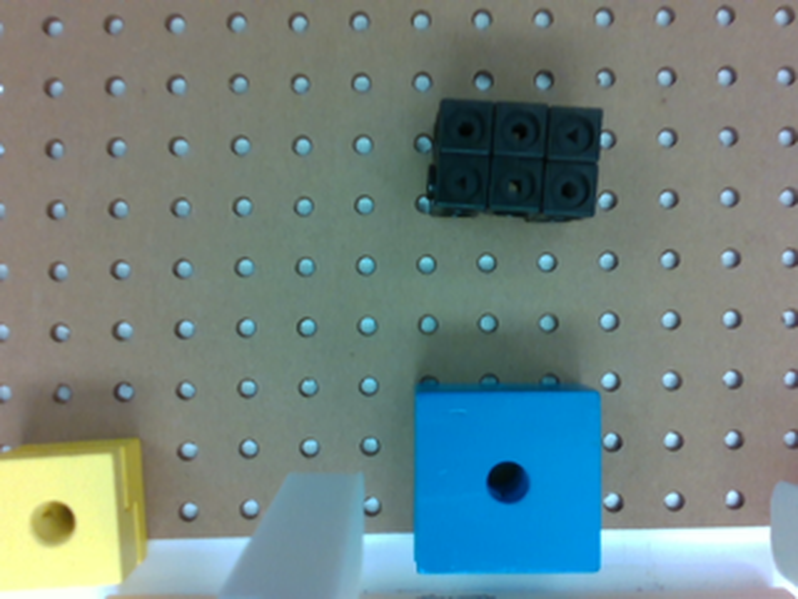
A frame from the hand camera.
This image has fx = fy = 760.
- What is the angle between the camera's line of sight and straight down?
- ~1 deg.
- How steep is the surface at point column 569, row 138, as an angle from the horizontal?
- ~8 deg.
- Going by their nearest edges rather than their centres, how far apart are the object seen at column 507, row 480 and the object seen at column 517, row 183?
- ~2.5 in.
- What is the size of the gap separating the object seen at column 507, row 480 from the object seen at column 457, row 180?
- ~2.6 in.
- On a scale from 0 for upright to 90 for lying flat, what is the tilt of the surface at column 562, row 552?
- ~88 deg.
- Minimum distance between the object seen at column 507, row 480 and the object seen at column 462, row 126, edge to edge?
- ~3.4 in.
